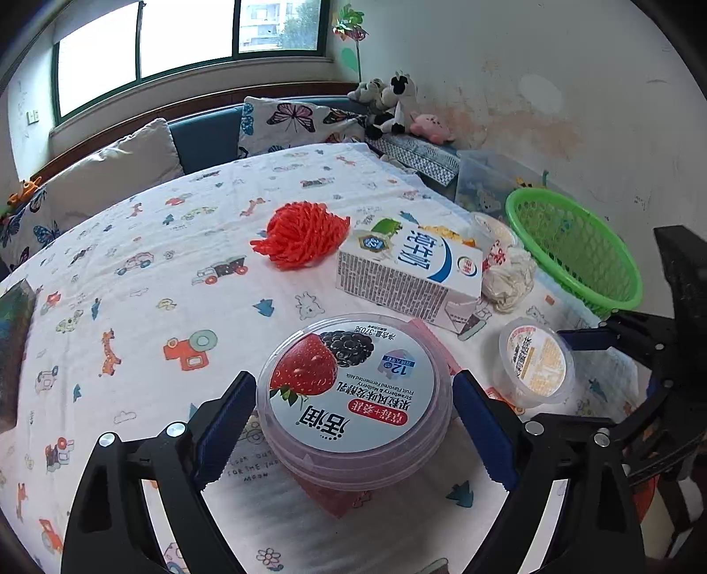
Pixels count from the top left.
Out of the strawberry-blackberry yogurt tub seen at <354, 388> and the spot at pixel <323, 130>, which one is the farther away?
the spot at pixel <323, 130>
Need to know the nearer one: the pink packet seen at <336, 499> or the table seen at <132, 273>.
the pink packet
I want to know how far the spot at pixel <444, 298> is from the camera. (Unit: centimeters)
18.3 cm
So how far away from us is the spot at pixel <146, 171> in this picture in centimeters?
71.6 cm
